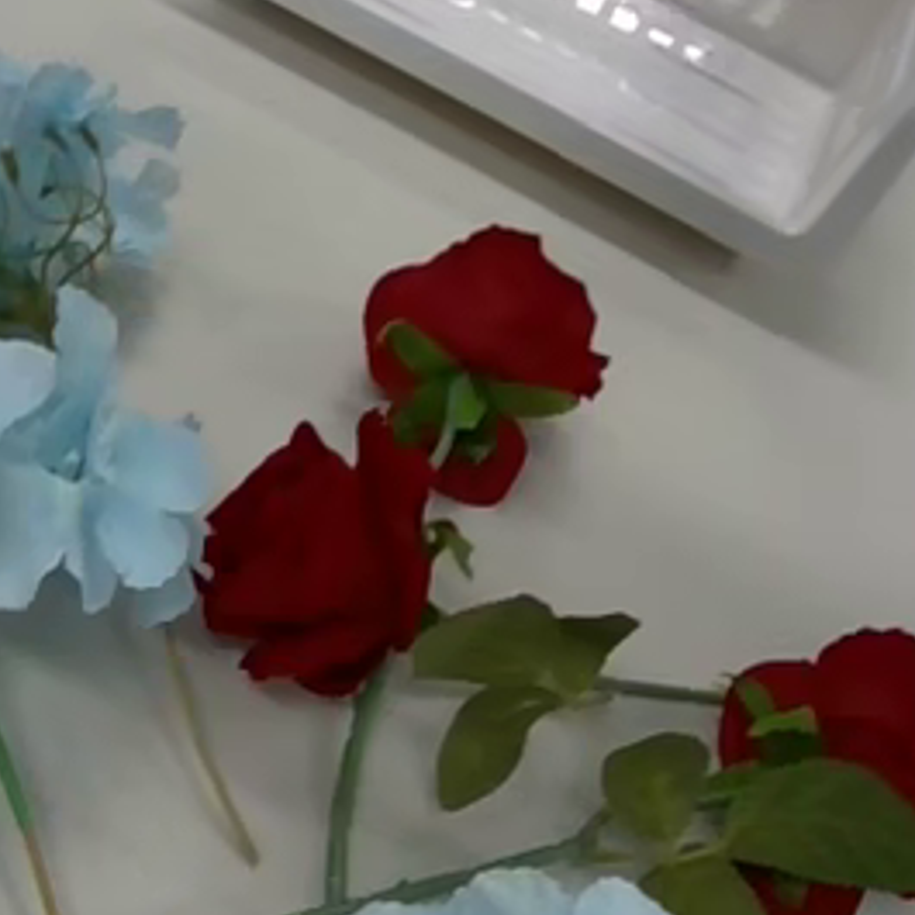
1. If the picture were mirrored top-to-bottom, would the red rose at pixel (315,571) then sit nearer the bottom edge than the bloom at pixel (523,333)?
no
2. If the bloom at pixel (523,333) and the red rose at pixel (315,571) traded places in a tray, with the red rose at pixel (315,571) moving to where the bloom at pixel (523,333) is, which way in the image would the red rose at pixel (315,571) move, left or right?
right
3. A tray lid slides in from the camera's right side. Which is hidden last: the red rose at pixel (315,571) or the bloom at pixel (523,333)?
the red rose
